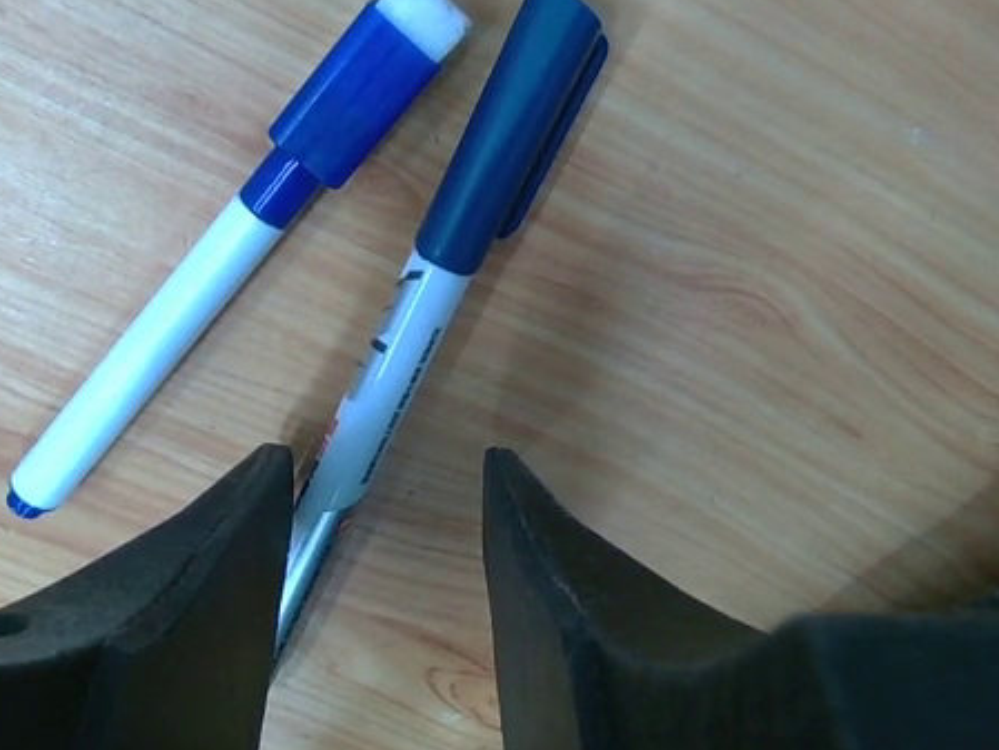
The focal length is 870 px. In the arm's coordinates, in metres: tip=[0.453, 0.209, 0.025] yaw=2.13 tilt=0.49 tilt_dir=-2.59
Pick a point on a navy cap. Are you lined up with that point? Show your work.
Navy cap: at (555, 50)
Going straight down, the gripper lands at: (385, 471)
Offset right in the image ≈ 0.024 m
Offset up in the image ≈ 0.069 m
Image right, in the arm's axes = (cos(yaw), sin(yaw)) = (cos(2.13), sin(2.13)) = (-0.531, 0.848)
Image up, in the arm's axes = (-sin(yaw), cos(yaw)) = (-0.848, -0.531)
Move = offset right * image right + offset up * image up = 0.024 * (-0.531, 0.848) + 0.069 * (-0.848, -0.531) = (-0.071, -0.016) m
Goal = tip + move = (0.453, 0.209) + (-0.071, -0.016) = (0.382, 0.193) m
Distance to move = sqrt((-0.071)^2 + (-0.016)^2) = 0.073 m
Lined up (within 0.02 m)? 0.073 >= 0.02, so no
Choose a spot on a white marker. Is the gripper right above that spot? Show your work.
White marker: at (392, 50)
Going straight down, the gripper lands at: (385, 471)
Offset right in the image ≈ 0.002 m
Offset up in the image ≈ 0.068 m
Image right, in the arm's axes = (cos(yaw), sin(yaw)) = (cos(2.13), sin(2.13)) = (-0.531, 0.848)
Image up, in the arm's axes = (-sin(yaw), cos(yaw)) = (-0.848, -0.531)
Move = offset right * image right + offset up * image up = 0.002 * (-0.531, 0.848) + 0.068 * (-0.848, -0.531) = (-0.059, -0.034) m
Goal = tip + move = (0.453, 0.209) + (-0.059, -0.034) = (0.394, 0.175) m
Distance to move = sqrt((-0.059)^2 + (-0.034)^2) = 0.068 m
Lined up (within 0.02 m)? 0.068 >= 0.02, so no
